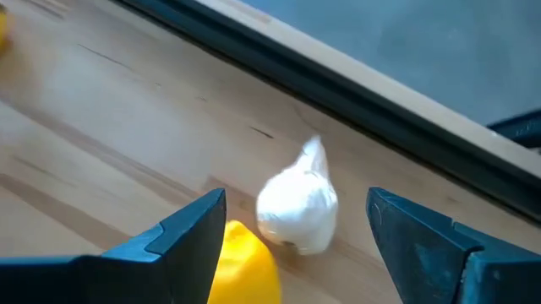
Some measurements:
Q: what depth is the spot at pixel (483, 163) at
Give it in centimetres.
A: About 16.3 centimetres.
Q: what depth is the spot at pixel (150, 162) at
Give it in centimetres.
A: About 17.3 centimetres.
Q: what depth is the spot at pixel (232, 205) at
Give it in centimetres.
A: About 16.9 centimetres.
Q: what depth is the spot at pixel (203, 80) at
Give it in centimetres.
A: About 18.2 centimetres.
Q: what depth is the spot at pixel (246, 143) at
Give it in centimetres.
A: About 17.5 centimetres.
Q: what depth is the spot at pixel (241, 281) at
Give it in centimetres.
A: About 12.0 centimetres.
